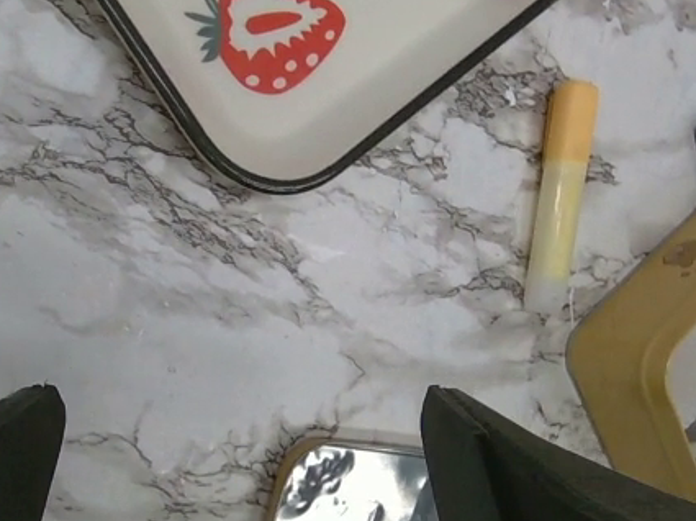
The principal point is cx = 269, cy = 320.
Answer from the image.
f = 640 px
Q: Measured from the gripper fingertips, where does the yellow tube sit? Use inches and the camera axes x right, y down, z forward, and give x, y, z.
A: (6.3, -5.0, 6.7)
